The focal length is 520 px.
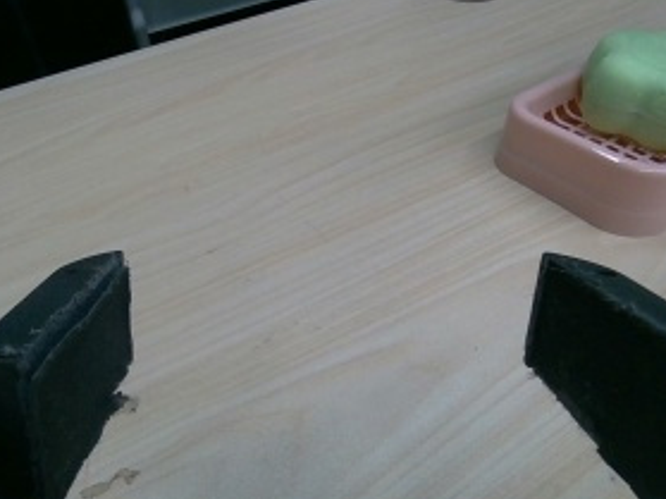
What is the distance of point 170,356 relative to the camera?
0.199m

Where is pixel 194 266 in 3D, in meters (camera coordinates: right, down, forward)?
(-0.064, 0.008, 0.234)

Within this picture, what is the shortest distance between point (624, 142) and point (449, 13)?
8.95 inches

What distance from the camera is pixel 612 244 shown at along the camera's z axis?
23.8 cm

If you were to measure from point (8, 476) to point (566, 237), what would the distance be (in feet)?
0.769

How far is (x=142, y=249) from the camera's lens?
24.2cm

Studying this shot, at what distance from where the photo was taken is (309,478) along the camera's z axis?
16.6 cm

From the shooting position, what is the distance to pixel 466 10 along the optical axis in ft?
1.416

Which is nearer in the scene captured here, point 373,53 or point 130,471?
point 130,471

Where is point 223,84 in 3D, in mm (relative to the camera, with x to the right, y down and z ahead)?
(-77, -116, 358)

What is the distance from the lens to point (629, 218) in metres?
0.236

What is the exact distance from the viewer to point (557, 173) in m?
0.250

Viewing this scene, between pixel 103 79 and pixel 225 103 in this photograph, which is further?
pixel 103 79

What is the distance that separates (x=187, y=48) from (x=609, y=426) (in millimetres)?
402

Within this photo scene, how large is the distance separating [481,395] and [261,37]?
13.16 inches

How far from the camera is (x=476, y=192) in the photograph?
26.7cm

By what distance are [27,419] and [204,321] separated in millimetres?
153

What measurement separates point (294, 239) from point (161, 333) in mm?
75

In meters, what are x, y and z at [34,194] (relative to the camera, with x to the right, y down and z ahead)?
(-0.167, -0.031, 0.275)

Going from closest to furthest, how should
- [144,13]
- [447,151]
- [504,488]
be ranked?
[504,488], [447,151], [144,13]

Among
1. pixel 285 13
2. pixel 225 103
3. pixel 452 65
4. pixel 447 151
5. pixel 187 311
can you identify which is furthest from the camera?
pixel 285 13

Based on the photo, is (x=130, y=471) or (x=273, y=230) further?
(x=273, y=230)

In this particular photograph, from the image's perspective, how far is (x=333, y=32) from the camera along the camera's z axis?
0.413 metres
